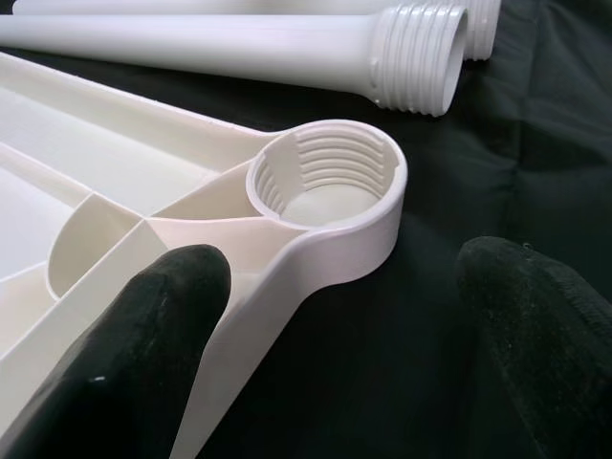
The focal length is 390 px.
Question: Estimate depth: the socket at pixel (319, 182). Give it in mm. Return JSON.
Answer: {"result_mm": 165}

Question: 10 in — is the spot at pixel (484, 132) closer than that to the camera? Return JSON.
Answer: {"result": true}

